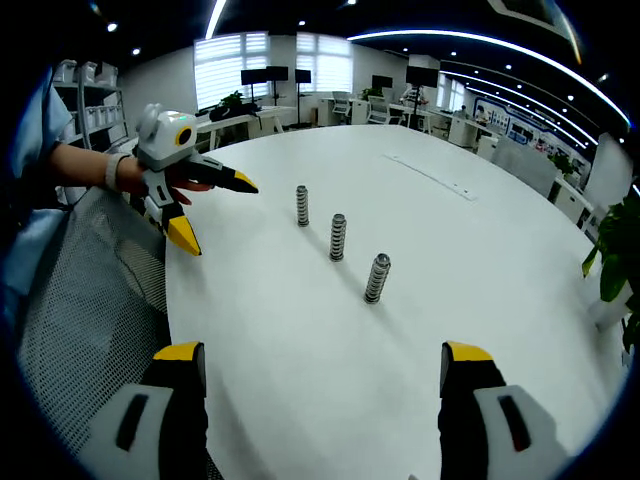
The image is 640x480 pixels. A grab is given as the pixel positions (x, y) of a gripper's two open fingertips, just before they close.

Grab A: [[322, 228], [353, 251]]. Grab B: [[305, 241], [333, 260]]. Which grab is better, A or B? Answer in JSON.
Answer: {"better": "A", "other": "misses"}

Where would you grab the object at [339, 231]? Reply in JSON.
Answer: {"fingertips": [[322, 238], [353, 240]]}

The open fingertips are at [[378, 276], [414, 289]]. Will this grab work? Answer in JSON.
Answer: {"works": false, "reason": "finger_hits_object"}

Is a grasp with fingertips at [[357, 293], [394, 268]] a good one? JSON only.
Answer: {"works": true}

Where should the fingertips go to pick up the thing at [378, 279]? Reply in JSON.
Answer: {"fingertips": [[358, 275], [395, 286]]}

